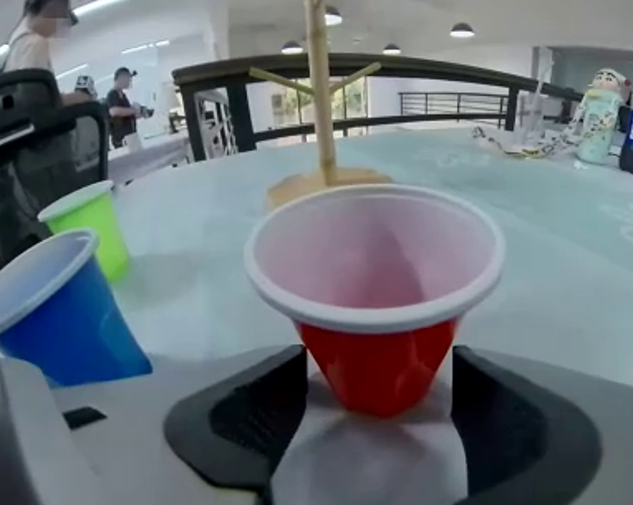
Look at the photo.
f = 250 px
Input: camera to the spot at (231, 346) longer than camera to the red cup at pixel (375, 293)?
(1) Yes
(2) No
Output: (1) Yes
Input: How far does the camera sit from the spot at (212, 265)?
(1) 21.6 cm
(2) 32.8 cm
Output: (1) 21.6 cm
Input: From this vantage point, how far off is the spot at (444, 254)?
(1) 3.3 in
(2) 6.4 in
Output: (1) 3.3 in
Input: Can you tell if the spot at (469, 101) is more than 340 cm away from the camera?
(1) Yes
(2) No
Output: (1) Yes
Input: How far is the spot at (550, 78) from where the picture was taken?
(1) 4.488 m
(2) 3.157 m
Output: (2) 3.157 m
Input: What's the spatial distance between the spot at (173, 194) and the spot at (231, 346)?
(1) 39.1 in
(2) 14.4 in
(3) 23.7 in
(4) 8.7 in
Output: (2) 14.4 in
